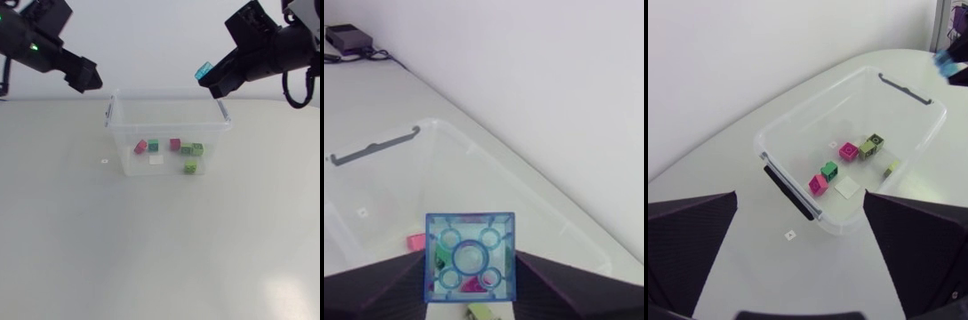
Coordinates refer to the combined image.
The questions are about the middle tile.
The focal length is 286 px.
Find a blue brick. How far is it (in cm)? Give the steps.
Pixel: (470, 258)
Edge pixels: (470, 213), (470, 301)
Apparent size = 301 - 213 = 88 px
True size: about 3.2 cm
Depth = focal length * true size / apparent size = 286 * 3.2 / 88 = 10.4 cm
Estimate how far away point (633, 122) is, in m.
0.44
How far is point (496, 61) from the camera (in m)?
0.62
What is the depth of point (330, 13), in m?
1.18
